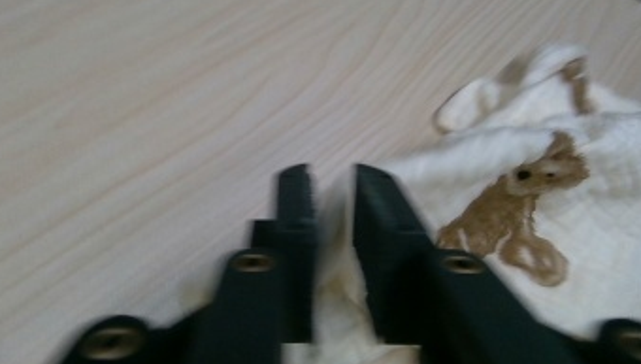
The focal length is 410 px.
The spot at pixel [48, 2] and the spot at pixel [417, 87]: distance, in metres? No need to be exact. Close to 0.24 metres.
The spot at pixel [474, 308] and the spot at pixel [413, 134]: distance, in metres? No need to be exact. Close to 0.18 metres.
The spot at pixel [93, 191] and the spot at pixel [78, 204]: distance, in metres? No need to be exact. Close to 0.01 metres.
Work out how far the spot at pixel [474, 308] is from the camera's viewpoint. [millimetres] Close to 62 millimetres.
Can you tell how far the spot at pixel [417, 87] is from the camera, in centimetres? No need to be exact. I'd say 25 centimetres.
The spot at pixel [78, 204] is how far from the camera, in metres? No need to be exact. The spot at pixel [78, 204] sits about 0.18 metres away.
